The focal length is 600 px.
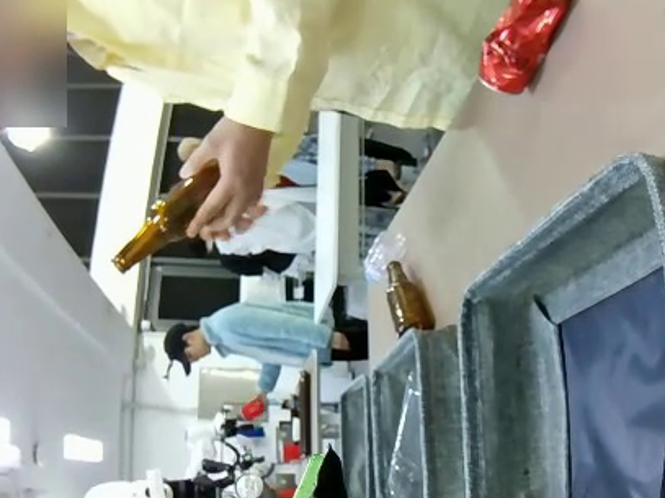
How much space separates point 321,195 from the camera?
8.120 feet

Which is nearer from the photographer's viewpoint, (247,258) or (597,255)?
(597,255)

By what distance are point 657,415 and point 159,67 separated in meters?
0.723

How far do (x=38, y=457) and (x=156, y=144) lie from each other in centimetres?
284.0

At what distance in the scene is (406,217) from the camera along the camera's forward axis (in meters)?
1.015

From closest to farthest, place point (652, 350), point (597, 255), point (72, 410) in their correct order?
point (652, 350), point (597, 255), point (72, 410)

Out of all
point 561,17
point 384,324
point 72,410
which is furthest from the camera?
point 72,410

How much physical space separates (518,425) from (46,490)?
400.4cm

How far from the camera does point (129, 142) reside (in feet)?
16.675

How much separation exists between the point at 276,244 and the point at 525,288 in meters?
3.960

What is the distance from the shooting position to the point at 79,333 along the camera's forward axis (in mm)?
4396

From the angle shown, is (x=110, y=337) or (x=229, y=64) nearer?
(x=229, y=64)

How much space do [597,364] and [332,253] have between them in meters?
1.760

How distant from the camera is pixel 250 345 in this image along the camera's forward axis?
2591mm

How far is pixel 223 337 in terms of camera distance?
2.601m

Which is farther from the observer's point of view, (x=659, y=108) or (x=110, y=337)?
(x=110, y=337)

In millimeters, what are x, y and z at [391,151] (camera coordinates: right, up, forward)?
(332, 566, 3389)

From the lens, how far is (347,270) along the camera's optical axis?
6.988 feet

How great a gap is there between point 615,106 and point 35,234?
3.958 metres

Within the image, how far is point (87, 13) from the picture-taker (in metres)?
0.725

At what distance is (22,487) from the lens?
3.192 m

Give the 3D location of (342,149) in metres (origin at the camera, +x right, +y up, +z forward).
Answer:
(0.035, 0.391, 2.314)

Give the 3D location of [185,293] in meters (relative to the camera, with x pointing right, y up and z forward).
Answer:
(-1.481, -0.429, 5.861)
